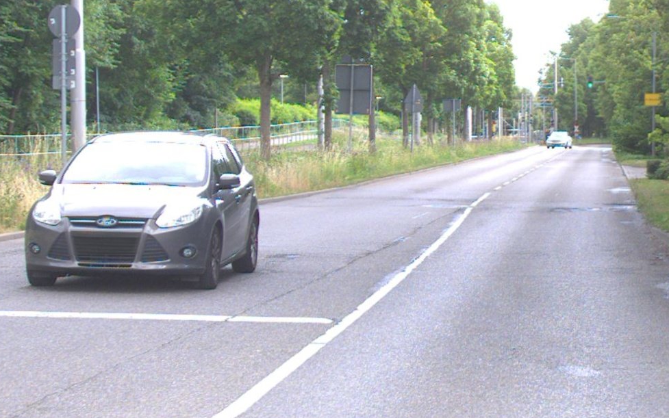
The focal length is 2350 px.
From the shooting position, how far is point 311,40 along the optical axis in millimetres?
57070

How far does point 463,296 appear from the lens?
73.2 feet

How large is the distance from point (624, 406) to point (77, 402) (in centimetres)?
311

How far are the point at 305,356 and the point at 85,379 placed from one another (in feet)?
7.09

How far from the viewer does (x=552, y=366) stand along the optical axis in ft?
51.6

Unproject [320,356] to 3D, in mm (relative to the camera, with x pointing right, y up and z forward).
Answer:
(-95, -1005, 16196)

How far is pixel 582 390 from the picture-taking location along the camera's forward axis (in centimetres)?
1421

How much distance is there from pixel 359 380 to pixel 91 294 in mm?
7636

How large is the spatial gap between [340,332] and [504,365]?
102 inches

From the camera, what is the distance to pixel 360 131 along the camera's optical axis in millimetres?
75565

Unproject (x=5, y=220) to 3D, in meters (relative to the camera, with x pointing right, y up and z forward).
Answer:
(-4.51, -0.16, 32.26)

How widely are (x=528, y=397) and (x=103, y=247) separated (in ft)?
27.3

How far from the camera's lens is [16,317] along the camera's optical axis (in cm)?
1916

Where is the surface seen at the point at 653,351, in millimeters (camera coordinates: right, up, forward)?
(2284, -1018, 16764)

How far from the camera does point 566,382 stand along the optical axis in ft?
47.9

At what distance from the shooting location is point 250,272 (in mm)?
24595

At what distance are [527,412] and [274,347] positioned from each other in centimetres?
388

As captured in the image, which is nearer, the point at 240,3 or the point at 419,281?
the point at 419,281

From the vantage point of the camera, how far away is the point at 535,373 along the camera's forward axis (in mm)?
15092
